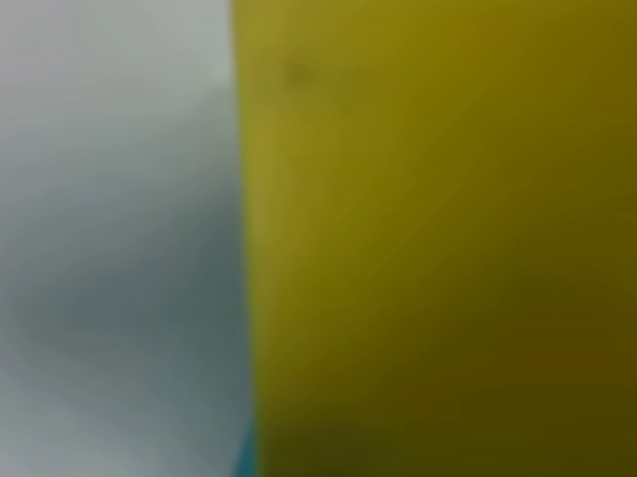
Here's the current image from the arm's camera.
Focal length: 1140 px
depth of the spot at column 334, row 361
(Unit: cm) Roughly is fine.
Approx. 10 cm
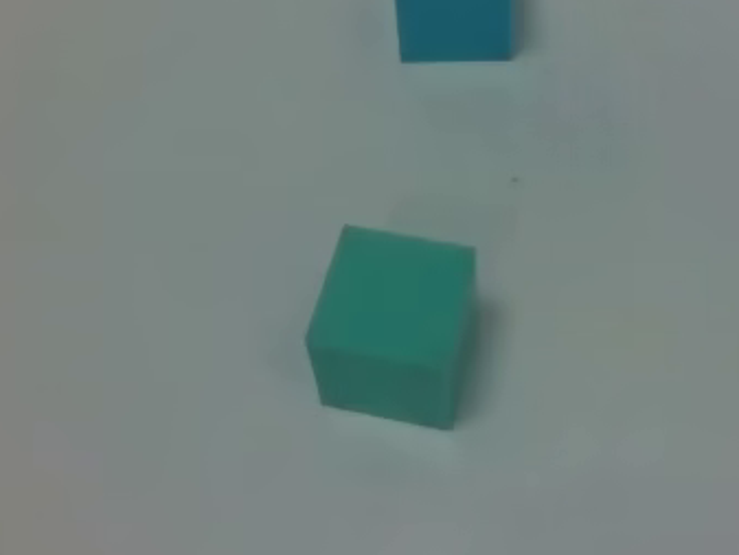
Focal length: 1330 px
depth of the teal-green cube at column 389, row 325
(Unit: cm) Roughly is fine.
Approx. 37 cm
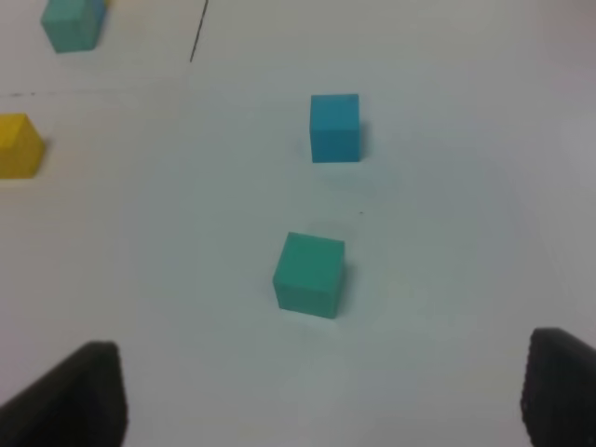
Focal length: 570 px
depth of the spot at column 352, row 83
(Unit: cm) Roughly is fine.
Approx. 55 cm
